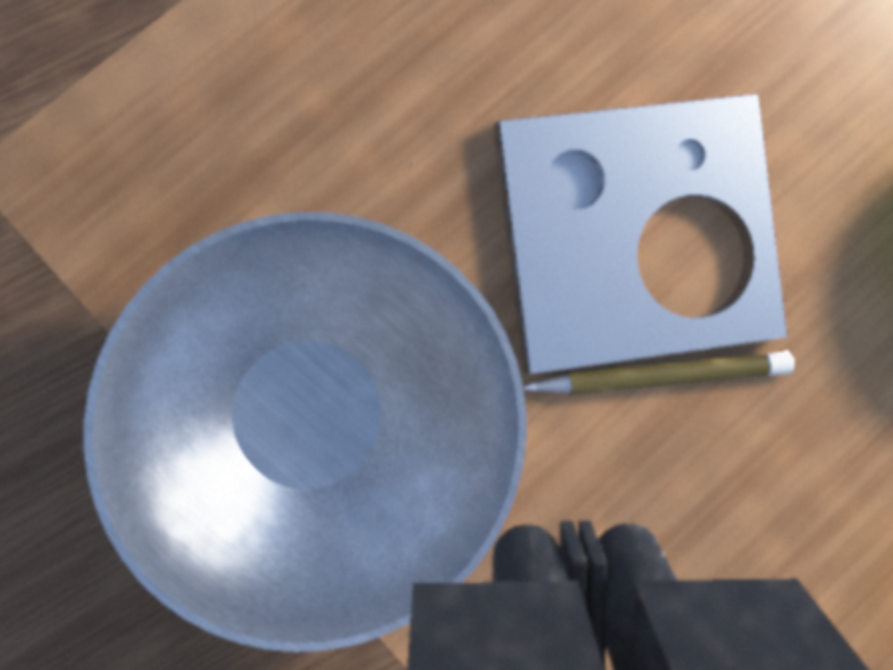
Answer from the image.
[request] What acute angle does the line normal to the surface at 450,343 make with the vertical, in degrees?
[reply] 50°
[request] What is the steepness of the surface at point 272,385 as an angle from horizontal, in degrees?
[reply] 0°
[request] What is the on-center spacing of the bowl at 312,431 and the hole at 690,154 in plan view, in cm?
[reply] 16.0 centimetres
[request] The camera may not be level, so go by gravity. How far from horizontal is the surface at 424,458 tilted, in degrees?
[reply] 42°
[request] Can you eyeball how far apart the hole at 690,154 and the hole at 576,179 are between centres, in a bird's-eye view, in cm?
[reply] 4.3 centimetres
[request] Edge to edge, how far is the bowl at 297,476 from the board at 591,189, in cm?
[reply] 2.8 centimetres
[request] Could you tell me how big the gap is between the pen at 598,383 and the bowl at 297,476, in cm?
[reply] 3.1 centimetres
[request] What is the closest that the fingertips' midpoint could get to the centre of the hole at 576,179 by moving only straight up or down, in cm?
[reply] 10.1 centimetres
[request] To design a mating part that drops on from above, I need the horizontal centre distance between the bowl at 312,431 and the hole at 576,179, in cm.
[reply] 12.2 centimetres
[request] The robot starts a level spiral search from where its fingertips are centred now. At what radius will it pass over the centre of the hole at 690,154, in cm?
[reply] 13.6 centimetres
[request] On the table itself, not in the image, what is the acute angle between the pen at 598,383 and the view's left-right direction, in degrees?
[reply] 4°
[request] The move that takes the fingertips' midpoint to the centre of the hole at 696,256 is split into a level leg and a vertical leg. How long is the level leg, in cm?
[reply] 11.7 centimetres
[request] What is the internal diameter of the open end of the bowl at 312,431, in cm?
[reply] 12.5 centimetres
